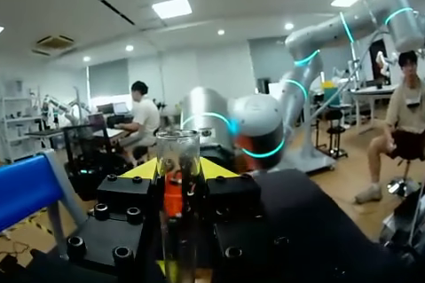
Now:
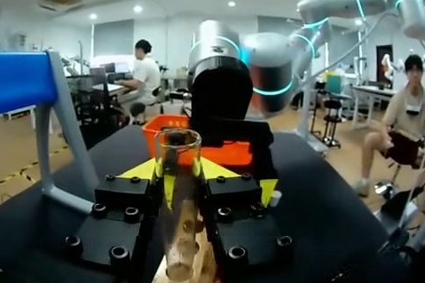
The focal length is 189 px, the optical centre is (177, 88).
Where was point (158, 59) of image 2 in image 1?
[155, 97]
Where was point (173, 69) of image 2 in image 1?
[172, 105]
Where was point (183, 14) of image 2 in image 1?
[174, 48]
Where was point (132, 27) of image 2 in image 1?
[126, 66]
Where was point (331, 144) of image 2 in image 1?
[338, 155]
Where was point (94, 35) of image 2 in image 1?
[89, 77]
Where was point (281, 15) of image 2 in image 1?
[271, 35]
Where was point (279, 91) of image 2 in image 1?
[272, 152]
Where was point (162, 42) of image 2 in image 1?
[158, 78]
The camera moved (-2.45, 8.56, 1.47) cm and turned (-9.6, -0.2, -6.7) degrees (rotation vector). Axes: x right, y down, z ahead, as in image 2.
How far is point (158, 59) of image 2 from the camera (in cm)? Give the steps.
Match in image 1: (155, 97)
Lens distortion: small
Without the rotation = (155, 97) rotated by (9.6, 0.2, 6.7) degrees = (156, 63)
Disparity in y = 63 - 59 = 4 px, too small to triangulate
Estimated depth ~ 544.1 cm
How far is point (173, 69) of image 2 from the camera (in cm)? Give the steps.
Match in image 1: (172, 105)
Lens distortion: small
Without the rotation = (172, 105) rotated by (9.6, 0.2, 6.7) degrees = (173, 73)
Disparity in y = 73 - 69 = 4 px, too small to triangulate
Estimated depth ~ 534.4 cm
